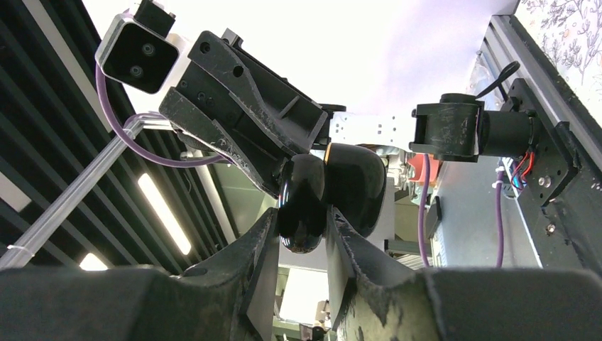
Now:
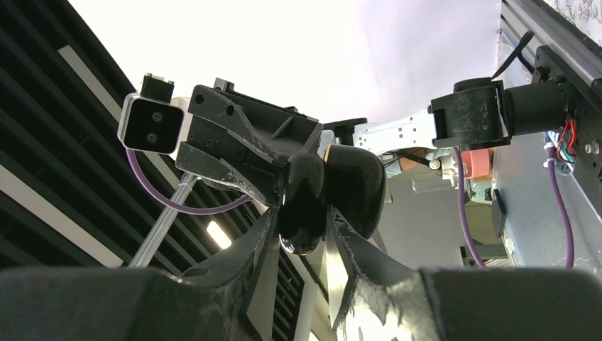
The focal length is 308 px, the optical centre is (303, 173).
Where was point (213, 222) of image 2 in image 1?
[145, 174]
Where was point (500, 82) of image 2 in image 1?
[482, 103]
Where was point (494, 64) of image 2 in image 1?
[467, 81]
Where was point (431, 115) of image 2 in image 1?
[414, 119]
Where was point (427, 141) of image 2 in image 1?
[404, 143]
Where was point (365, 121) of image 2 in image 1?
[344, 109]
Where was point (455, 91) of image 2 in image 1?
[441, 101]
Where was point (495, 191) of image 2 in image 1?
[436, 198]
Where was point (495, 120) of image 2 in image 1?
[470, 137]
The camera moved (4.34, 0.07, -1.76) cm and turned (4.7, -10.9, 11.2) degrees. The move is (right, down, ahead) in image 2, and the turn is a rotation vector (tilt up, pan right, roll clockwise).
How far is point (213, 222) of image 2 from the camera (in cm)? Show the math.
In image 1: (145, 174)
Lens distortion: small
With the camera's turn undone = (145, 174) rotated by (-4.7, 10.9, -11.2) degrees = (217, 221)
Disparity in x = 217 - 213 = 4 px, too small to triangulate
Estimated depth ~ 287.0 cm
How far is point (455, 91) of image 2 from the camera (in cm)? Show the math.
In image 1: (441, 101)
Lens distortion: small
With the camera's turn undone = (441, 101) rotated by (-4.7, 10.9, -11.2) degrees = (498, 87)
Disparity in x = 498 - 455 = 43 px
Pixels from centre = 498 - 303 = 195 px
Depth = (focal length * move right - pixels from centre * move ahead) / disparity = (308 * 4.34 - 195 * (-1.76)) / 43 = (1336.72 - (-343.2)) / 43 = 1679.92 / 43 = 39.1 cm
